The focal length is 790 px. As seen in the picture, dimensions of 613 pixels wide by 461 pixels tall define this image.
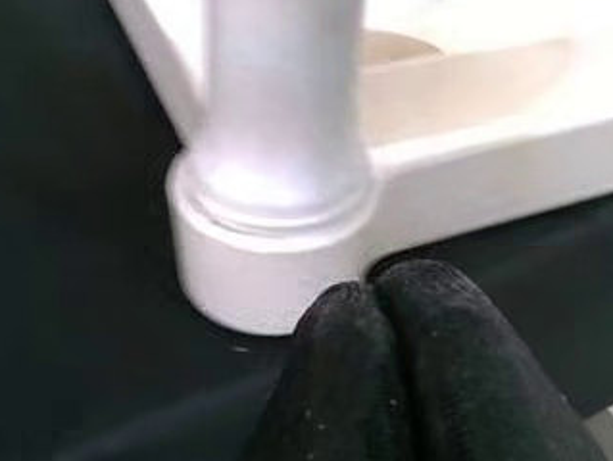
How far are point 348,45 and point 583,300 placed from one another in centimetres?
15.8

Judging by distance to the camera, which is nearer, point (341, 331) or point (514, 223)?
point (341, 331)

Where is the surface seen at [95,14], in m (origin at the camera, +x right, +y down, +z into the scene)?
(-0.095, -0.098, 0.355)

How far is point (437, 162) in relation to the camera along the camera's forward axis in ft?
0.77

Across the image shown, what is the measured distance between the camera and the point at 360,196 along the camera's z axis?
8.51 inches

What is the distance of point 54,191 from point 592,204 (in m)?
0.19

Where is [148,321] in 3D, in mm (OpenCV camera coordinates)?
(-47, 27, 237)

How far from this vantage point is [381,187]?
0.741ft

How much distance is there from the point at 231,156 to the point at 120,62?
0.15 meters

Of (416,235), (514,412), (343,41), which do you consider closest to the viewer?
(514,412)

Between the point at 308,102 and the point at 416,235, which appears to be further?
the point at 416,235

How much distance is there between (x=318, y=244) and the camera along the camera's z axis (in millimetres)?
210

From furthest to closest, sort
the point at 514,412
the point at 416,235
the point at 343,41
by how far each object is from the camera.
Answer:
the point at 416,235
the point at 343,41
the point at 514,412

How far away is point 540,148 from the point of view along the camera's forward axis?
0.25 metres

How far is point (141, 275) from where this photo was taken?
249 millimetres

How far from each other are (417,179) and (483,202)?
0.03m

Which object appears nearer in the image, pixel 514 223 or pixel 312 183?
pixel 312 183

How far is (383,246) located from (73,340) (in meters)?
0.10

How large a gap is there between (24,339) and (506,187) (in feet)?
0.51

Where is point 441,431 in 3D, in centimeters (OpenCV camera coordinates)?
(1.1, 1.7, 6.6)

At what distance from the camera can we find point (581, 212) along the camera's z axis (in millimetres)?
278

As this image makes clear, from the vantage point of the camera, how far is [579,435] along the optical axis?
6.5 centimetres

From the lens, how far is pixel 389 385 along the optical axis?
2.81 inches
